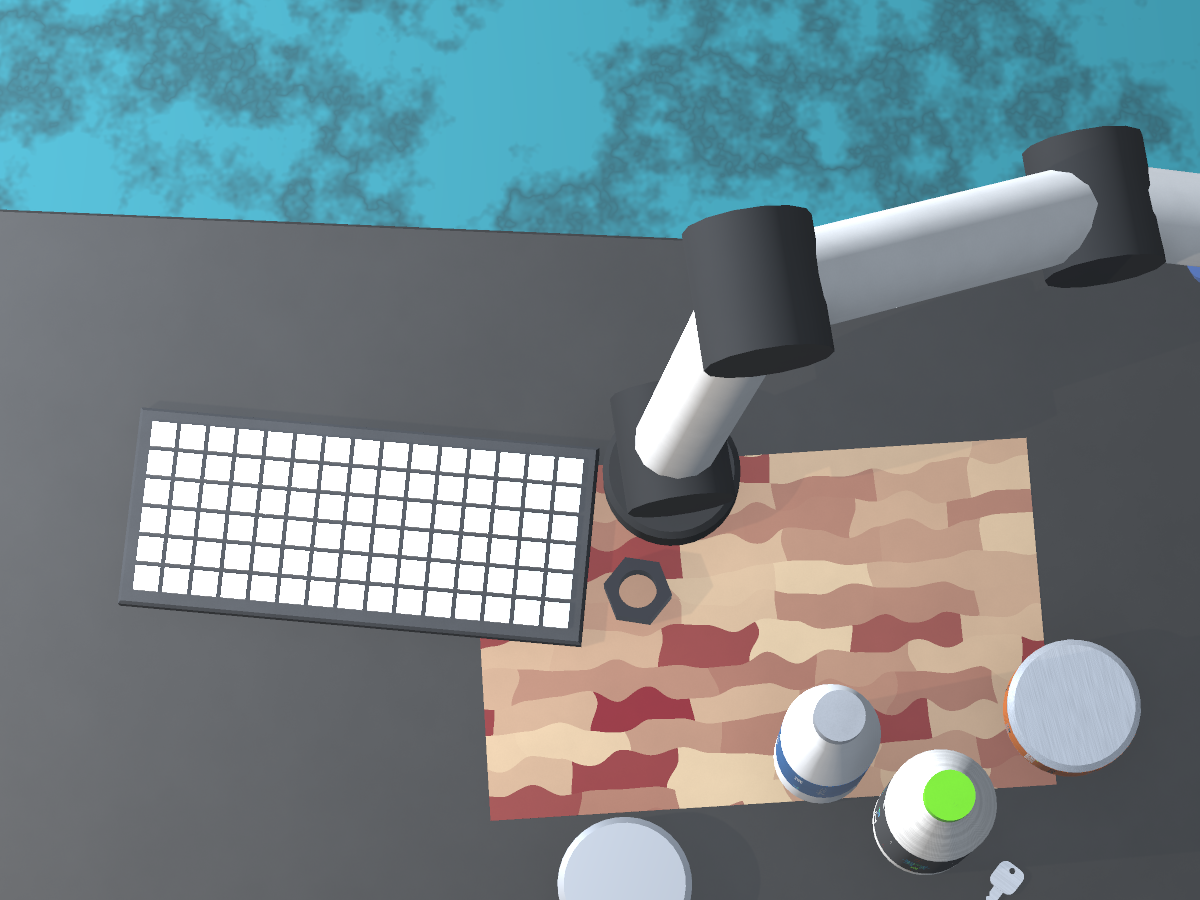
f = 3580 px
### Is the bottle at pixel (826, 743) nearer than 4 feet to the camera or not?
Nope

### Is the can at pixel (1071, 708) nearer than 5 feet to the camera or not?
Nope

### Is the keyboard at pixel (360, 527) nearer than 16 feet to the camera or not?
Yep

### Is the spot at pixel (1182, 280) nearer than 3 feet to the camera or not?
Nope

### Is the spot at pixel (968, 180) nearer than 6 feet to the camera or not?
Nope

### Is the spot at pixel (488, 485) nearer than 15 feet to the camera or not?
Yep

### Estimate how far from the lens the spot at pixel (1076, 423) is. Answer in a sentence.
Along the camera's viewing axis, the spot at pixel (1076, 423) is 7.7 feet out.

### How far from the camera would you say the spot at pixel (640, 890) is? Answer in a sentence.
From where the picture was taken, the spot at pixel (640, 890) is about 7.4 feet away.

